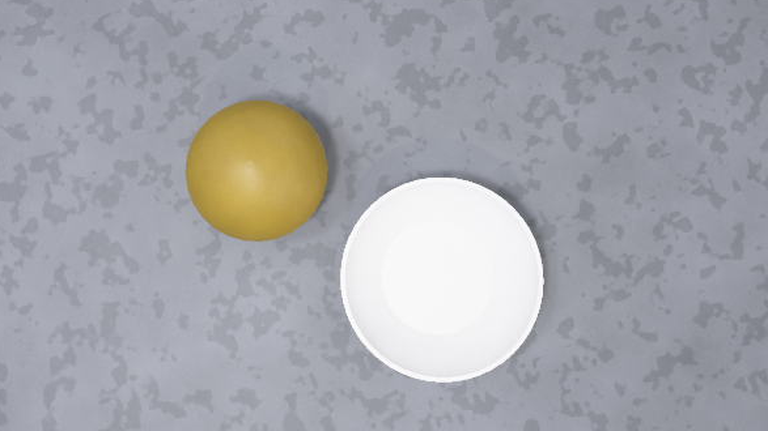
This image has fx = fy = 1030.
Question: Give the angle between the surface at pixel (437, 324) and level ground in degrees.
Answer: 0

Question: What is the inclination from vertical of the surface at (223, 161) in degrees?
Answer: 67

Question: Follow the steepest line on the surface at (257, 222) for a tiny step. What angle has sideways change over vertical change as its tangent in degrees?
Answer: 40

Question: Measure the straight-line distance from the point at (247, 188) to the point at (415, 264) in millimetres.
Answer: 102

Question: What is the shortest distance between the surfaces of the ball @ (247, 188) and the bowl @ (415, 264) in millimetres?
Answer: 20

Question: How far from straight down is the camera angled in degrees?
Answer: 3

